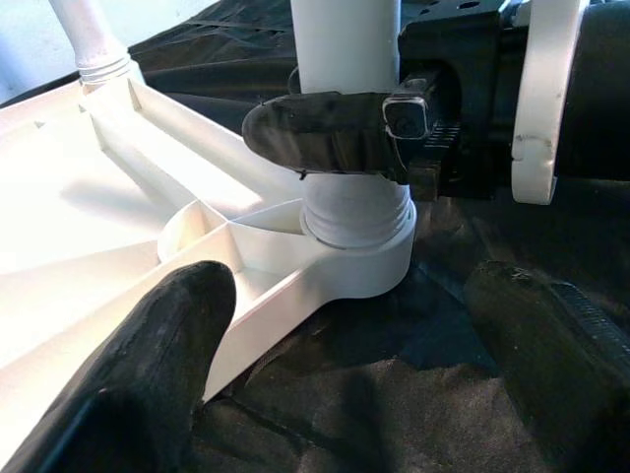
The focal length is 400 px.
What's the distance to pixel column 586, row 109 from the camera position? 93 millimeters
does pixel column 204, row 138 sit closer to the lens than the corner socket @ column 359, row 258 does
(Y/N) N
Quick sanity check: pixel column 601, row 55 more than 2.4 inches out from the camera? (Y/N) Y
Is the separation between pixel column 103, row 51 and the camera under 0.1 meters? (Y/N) N
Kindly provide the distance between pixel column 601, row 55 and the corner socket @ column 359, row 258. 97 millimeters
